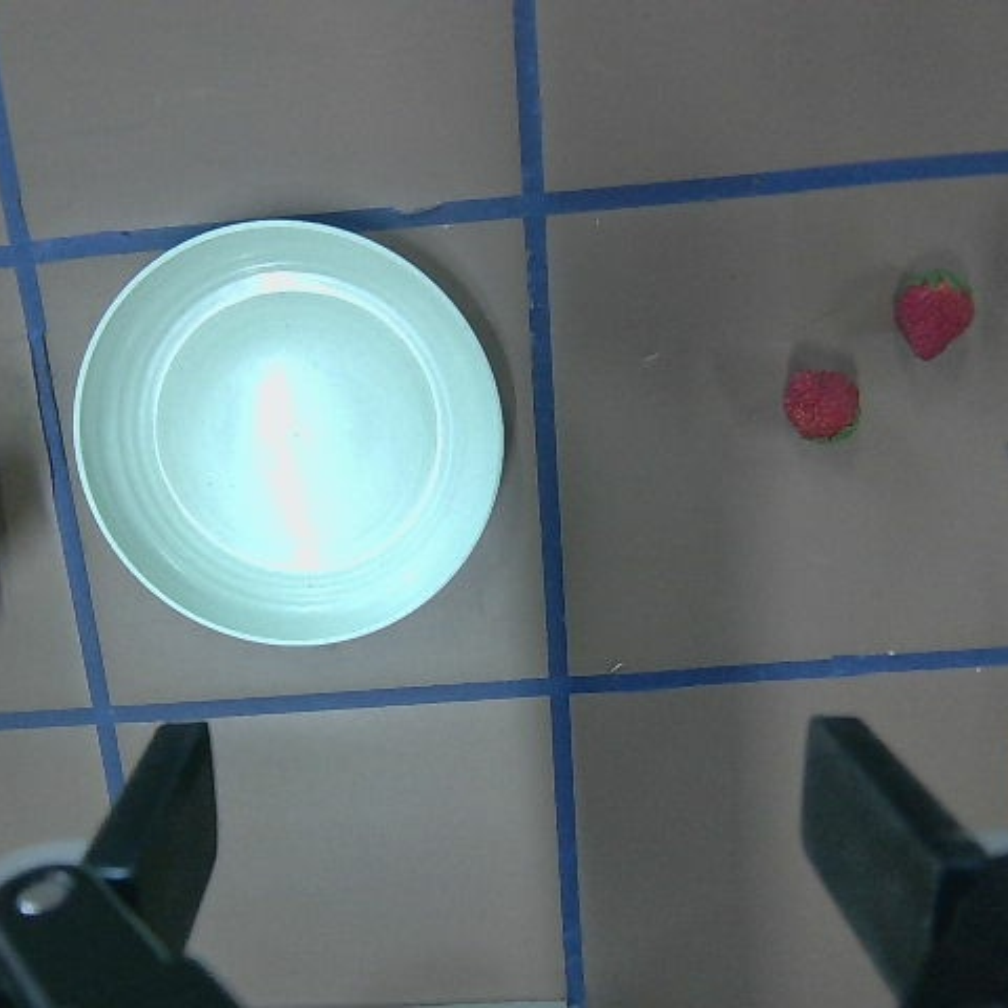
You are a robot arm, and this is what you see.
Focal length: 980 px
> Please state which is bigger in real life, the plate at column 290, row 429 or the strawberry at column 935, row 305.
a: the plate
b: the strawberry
a
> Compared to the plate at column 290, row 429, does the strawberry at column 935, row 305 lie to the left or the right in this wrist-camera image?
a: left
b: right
b
